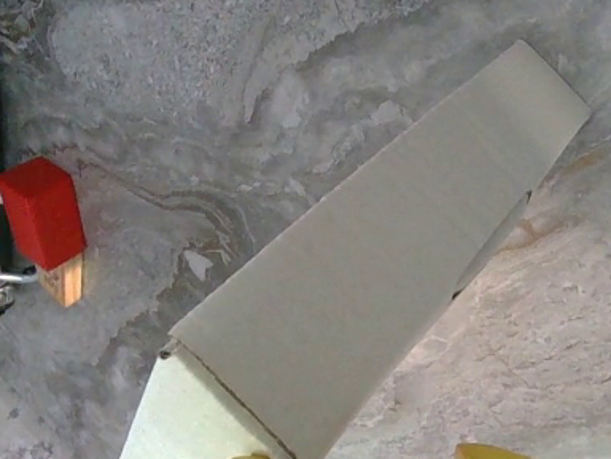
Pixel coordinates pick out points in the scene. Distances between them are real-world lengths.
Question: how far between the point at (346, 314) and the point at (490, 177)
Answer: 51 mm

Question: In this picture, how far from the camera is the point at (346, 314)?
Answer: 105 mm

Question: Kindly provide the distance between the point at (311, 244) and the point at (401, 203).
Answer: 22 mm

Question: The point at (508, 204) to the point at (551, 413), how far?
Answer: 134 mm

